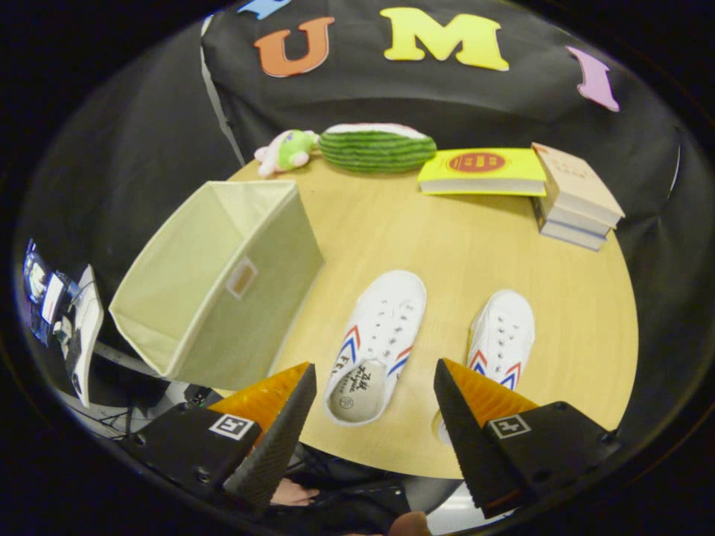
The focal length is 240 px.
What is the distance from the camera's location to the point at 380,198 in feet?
1.66

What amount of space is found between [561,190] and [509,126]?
36.9cm

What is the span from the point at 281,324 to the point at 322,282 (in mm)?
103

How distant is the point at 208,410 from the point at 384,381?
0.707ft

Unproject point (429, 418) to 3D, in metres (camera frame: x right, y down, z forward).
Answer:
(0.082, 0.206, 0.223)

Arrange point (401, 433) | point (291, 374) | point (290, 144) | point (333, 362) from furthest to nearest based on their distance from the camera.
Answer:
point (290, 144)
point (333, 362)
point (401, 433)
point (291, 374)

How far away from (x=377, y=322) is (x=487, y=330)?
13.3 centimetres

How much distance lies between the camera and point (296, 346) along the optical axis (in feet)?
1.03

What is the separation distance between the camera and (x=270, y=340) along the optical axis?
29.9 cm

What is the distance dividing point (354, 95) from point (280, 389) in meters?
0.82

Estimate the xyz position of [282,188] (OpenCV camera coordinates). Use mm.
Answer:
(-99, -118, 287)

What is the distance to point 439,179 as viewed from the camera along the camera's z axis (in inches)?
17.82

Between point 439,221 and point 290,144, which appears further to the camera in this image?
point 290,144

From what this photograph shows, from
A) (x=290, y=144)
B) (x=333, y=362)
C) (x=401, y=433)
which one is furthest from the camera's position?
(x=290, y=144)

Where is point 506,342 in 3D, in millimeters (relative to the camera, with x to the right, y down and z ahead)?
(168, 98, 221)

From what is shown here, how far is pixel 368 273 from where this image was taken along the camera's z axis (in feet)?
1.24

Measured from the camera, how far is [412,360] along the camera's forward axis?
10.95 inches

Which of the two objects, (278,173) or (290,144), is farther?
(278,173)

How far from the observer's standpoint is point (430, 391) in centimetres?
24.7

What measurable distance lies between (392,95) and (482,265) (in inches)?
24.42

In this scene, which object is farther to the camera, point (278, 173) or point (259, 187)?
point (278, 173)

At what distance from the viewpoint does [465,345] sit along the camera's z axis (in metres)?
0.28

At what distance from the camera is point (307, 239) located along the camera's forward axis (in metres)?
0.34
